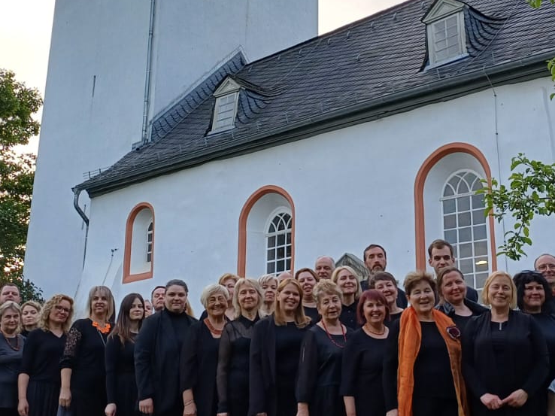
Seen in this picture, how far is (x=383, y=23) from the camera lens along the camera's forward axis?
1735cm

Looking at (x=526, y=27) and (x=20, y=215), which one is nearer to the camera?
(x=526, y=27)

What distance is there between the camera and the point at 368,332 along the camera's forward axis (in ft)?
18.5

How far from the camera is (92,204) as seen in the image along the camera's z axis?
1970cm

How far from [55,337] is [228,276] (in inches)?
70.3

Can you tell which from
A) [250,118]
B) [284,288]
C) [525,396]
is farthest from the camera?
[250,118]

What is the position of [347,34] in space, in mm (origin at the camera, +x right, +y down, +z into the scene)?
(1515, -3724, 18059)

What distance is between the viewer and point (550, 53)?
1126 centimetres

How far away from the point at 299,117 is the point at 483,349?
33.6ft

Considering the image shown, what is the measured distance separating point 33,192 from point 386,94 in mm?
12618

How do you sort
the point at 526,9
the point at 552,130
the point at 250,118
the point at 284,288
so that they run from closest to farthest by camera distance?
the point at 284,288 < the point at 552,130 < the point at 526,9 < the point at 250,118

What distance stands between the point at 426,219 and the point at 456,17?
11.5 feet

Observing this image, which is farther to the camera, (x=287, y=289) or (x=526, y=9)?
(x=526, y=9)

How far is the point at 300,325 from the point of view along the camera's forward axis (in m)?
6.23

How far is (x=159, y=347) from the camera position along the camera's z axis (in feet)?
21.9

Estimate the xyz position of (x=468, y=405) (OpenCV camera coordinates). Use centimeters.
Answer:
(117, 121, 526)

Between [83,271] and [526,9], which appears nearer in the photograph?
[526,9]

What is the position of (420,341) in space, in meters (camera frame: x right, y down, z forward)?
(0.89, 0.83, 5.34)

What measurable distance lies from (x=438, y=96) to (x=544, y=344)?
8069 millimetres

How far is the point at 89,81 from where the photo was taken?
72.3 ft

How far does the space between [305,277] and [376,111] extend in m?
7.13

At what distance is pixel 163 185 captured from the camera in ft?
57.9

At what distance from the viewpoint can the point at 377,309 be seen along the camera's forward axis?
18.2 feet
